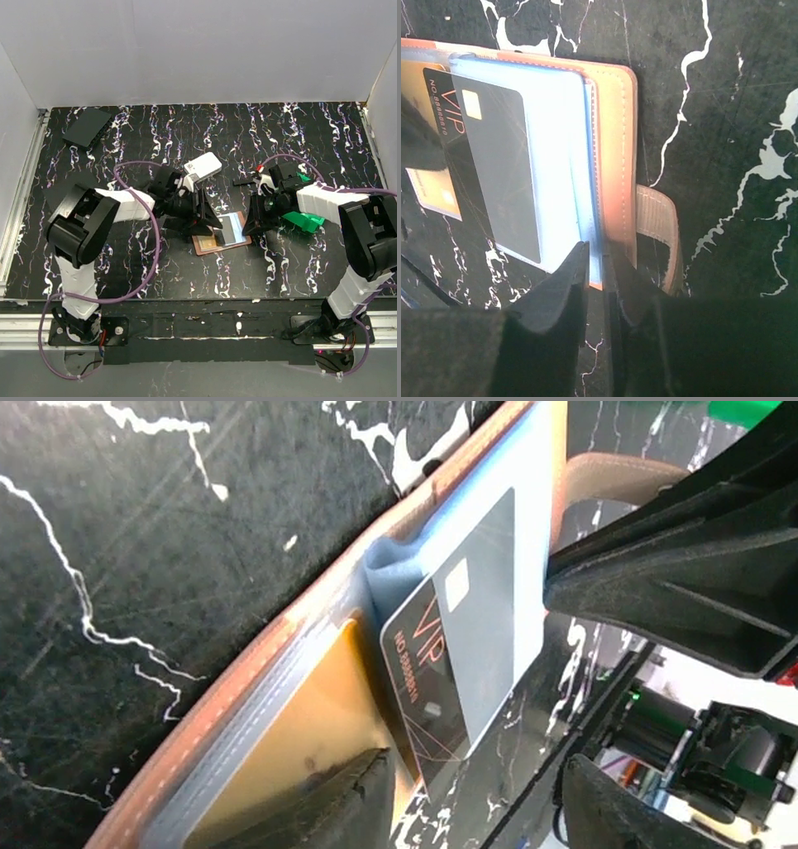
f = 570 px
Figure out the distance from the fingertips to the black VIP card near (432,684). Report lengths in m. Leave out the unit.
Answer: 0.023
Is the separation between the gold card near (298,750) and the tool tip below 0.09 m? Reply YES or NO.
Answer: YES.
